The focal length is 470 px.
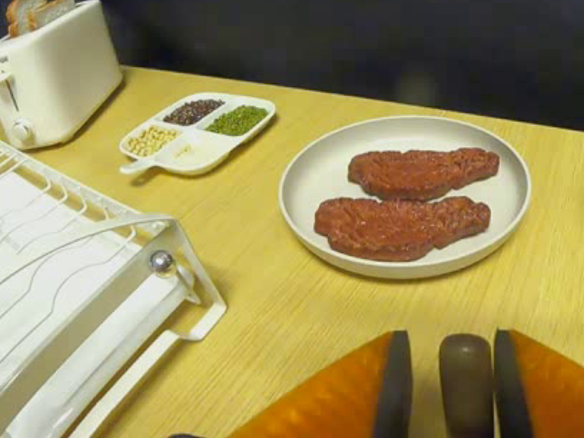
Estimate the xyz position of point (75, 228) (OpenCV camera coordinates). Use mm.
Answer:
(-215, 19, 422)

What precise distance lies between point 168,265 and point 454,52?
0.431 metres

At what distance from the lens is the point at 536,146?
0.388m

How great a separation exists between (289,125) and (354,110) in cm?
7.5

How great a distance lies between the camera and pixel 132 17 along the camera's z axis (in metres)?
0.727

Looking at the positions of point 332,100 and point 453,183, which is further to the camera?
point 332,100

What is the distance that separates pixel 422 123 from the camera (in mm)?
409

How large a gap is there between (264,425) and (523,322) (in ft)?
0.703

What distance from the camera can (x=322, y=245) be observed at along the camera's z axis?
1.119 ft

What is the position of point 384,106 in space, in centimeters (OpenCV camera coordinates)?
(10.1, -14.4, 50.5)

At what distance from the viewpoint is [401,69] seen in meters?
0.545

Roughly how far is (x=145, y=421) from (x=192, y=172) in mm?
270

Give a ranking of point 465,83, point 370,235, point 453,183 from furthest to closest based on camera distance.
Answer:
point 465,83 > point 453,183 > point 370,235

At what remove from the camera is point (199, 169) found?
0.447 meters

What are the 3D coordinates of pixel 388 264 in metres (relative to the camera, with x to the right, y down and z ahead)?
(0.060, 0.033, 0.295)

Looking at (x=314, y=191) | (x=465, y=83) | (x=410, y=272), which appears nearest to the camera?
(x=410, y=272)

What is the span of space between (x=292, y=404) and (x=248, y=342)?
19.1cm

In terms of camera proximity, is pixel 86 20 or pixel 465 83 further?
pixel 86 20

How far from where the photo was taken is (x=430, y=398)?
23.8cm

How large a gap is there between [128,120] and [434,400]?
0.535 meters

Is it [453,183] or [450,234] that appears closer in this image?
[450,234]

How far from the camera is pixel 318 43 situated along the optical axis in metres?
0.580

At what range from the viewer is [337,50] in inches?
22.59
